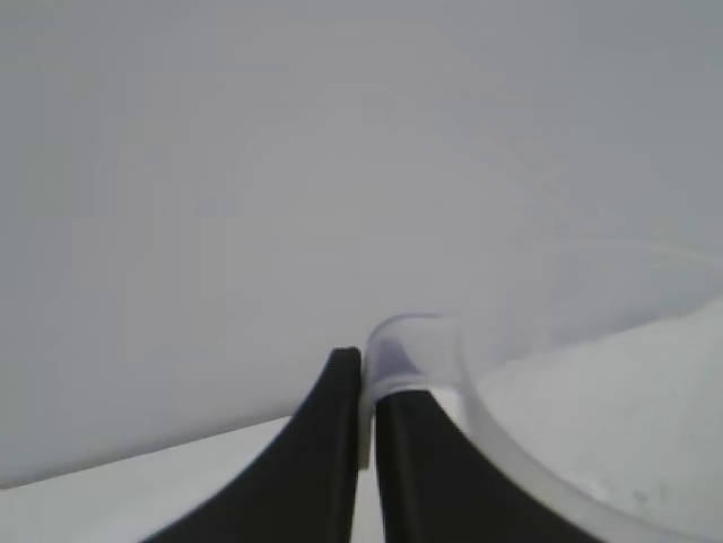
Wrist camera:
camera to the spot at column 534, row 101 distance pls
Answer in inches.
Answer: Around 12.3 in
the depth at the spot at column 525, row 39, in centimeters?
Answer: Around 29.8 cm
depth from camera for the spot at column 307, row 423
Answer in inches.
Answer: Around 3.5 in
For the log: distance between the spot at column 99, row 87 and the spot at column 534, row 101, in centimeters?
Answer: Around 22.1 cm
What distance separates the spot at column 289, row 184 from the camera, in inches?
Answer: Around 12.5 in
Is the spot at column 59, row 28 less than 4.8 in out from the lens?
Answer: No
